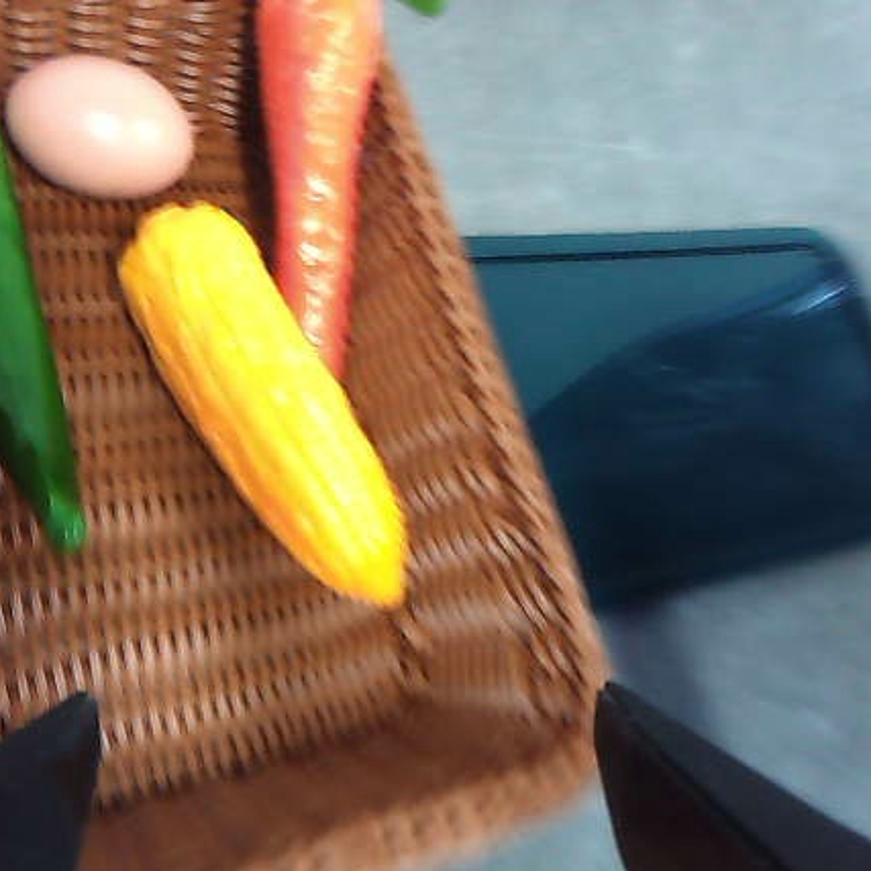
Always grabbing the rightmost remaining item in view, which of the corn or the pinkish egg at pixel (96,123) gets picked second? Answer: The pinkish egg
From the camera's view, the space between the corn and the pinkish egg at pixel (96,123) lies on which side of the pinkish egg at pixel (96,123), left or right? Answer: Right
